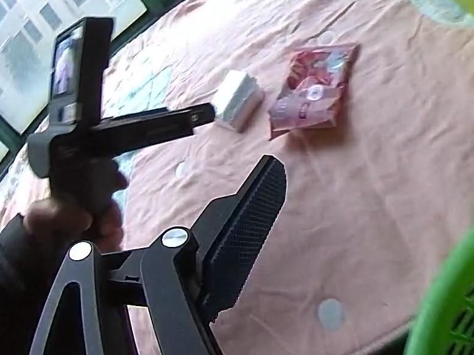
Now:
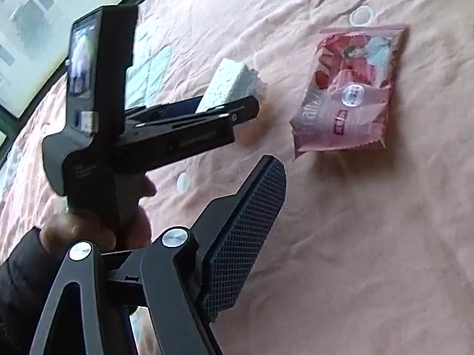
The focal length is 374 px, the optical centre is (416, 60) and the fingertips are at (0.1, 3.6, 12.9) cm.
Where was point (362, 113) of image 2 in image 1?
[320, 103]
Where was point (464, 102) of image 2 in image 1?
[396, 94]
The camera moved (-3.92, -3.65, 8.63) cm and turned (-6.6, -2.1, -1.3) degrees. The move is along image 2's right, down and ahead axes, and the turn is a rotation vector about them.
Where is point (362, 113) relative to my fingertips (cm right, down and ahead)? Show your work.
In image 1: (320, 103)
Lens distortion: small
With the camera's turn undone = (320, 103) rotated by (6.6, 2.1, 1.3) degrees = (335, 58)
Parallax in y = 58 - 113 = -55 px
Pixels from centre = 58 - 60 = -2 px
Depth = (focal length * move down - pixels from centre * move ahead) / parallax = (374 * (-3.65) - (-2) * 8.63) / (-55) = (-1365.1 - (-17.26)) / (-55) = -1347.84 / (-55) = 24.5 cm
Right of the camera = (x - centre x) * depth / focal length = (362 - 416) * 24.5 / 374 = -3.5 cm
Down from the camera = (y - centre y) * depth / focal length = (113 - 60) * 24.5 / 374 = 3.5 cm
From the fingertips = (right, down, depth) - fingertips = (-3.5, 3.5, 24.5) - (0.1, 3.6, 12.9) = (-3.6, -0.1, 11.6) cm
Is that point where the fingertips would close? no
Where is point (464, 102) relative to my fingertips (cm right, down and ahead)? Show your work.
In image 1: (396, 94)
Lens distortion: small
With the camera's turn undone = (396, 94) rotated by (6.6, 2.1, 1.3) degrees = (410, 51)
Parallax in x = 410 - 464 = -54 px
Pixels from centre = 410 - 416 = -6 px
Depth = (focal length * move right - pixels from centre * move ahead) / parallax = (374 * (-3.92) - (-6) * 8.63) / (-54) = (-1466.08 - (-51.78)) / (-54) = -1414.3 / (-54) = 26.2 cm
Right of the camera = (x - centre x) * depth / focal length = (464 - 416) * 26.2 / 374 = 3.4 cm
Down from the camera = (y - centre y) * depth / focal length = (102 - 60) * 26.2 / 374 = 2.9 cm
From the fingertips = (right, down, depth) - fingertips = (3.4, 2.9, 26.2) - (0.1, 3.6, 12.9) = (3.3, -0.7, 13.3) cm
Is that point where the fingertips would close? no
